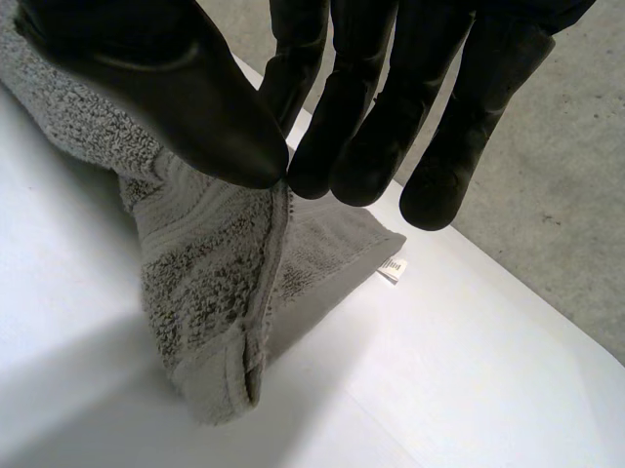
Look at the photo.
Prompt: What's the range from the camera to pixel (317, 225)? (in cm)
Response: 33.8 cm or so.

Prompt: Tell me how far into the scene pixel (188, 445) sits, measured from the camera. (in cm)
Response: About 14.2 cm.

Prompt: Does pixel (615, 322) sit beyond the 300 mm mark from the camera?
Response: yep

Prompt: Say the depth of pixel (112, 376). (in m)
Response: I'd estimate 0.148 m.

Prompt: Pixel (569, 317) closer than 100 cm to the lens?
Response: yep

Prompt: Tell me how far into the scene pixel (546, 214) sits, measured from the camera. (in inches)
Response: 24.3 in.

